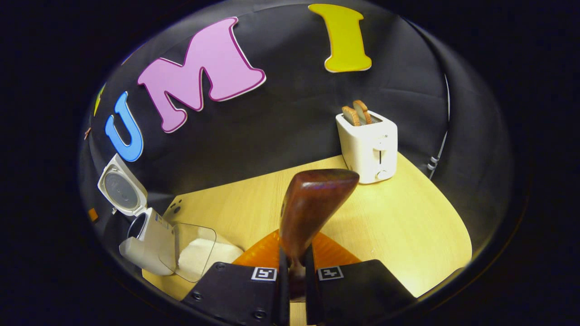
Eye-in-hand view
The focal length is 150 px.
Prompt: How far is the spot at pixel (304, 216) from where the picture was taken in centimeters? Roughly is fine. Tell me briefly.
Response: It's about 7 centimeters away.

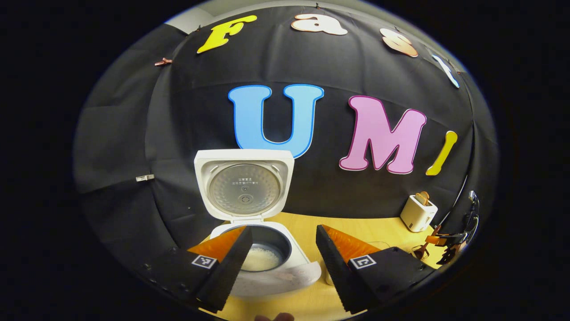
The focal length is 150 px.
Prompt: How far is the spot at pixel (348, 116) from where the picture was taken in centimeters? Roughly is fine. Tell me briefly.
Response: It's about 41 centimeters away.

